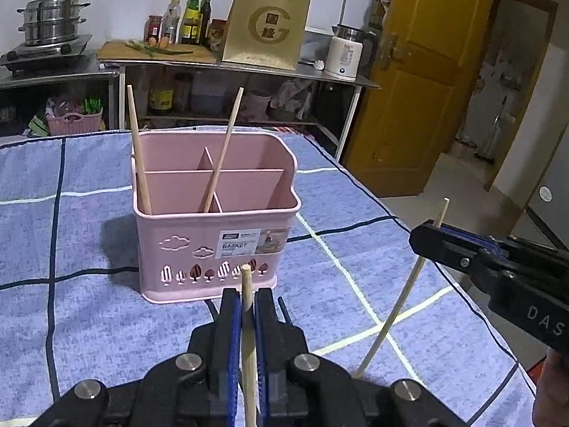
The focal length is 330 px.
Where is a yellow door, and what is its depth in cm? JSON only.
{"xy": [428, 27], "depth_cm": 129.6}
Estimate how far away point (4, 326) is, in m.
0.239
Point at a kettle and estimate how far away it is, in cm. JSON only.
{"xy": [346, 53], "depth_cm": 122.2}
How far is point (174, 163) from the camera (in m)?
0.329
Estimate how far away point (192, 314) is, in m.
0.306
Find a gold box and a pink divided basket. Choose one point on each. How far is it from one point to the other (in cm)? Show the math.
Gold box: at (266, 25), depth ≈ 107.0 cm
Pink divided basket: at (215, 235), depth ≈ 28.1 cm
Gap in the image plane ≈ 72.5 cm
Depth gap = 107.0 − 28.1 = 78.9 cm
Distance = √(gap in the image plane² + depth gap²) = √(72.5² + 78.9²) = 107.2 cm
